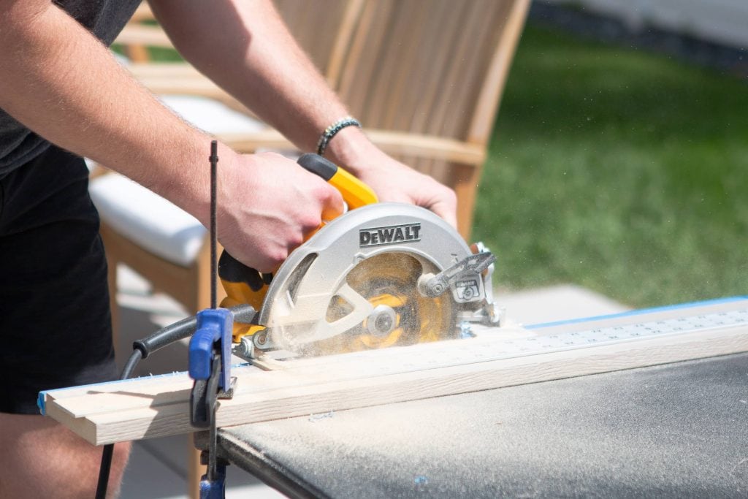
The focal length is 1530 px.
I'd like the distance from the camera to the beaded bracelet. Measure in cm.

183cm

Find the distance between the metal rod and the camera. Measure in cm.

139cm

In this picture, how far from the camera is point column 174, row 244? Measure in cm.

238cm

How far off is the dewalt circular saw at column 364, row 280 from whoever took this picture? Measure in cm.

159cm

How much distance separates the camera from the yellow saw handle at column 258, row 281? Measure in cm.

160cm

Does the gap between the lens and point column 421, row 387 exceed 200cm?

no

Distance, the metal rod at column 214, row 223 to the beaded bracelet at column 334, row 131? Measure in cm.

46cm

